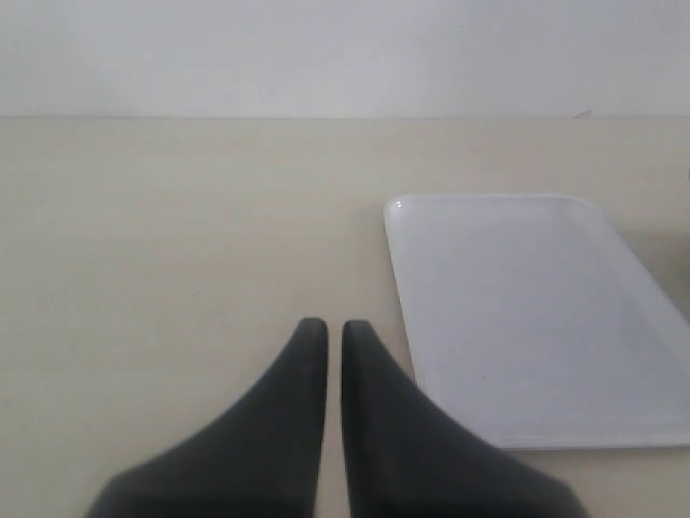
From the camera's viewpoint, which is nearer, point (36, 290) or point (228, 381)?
point (228, 381)

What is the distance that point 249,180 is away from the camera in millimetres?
532

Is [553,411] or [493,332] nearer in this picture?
[553,411]

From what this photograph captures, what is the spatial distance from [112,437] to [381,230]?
261mm

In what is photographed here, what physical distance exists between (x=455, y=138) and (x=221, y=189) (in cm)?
28.2

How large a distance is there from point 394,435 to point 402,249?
37.4 cm

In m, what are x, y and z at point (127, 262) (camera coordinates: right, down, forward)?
(-0.169, 0.022, 0.420)

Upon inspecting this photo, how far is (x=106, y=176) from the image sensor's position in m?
0.530

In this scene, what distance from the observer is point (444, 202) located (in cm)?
50.0

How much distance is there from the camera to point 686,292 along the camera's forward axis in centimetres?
40.9

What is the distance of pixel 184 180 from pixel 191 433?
11.47 inches

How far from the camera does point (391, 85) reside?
64.2cm

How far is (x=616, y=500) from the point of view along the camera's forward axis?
27.5 cm

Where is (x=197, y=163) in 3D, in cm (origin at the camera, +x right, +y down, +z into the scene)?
(-15.2, -7.5, 55.9)

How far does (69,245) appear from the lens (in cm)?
43.6

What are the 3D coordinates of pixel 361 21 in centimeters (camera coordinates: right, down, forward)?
(2.2, -23.7, 59.2)

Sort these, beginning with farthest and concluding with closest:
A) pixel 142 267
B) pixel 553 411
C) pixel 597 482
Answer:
pixel 142 267
pixel 553 411
pixel 597 482

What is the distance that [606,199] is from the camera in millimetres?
521

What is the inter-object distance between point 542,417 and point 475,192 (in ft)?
0.847

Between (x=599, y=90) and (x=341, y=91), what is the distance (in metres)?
0.322

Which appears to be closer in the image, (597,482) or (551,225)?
(597,482)

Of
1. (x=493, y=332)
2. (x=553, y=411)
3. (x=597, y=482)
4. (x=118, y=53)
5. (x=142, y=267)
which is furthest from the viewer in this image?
(x=118, y=53)

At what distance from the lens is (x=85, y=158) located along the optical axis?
56.0cm
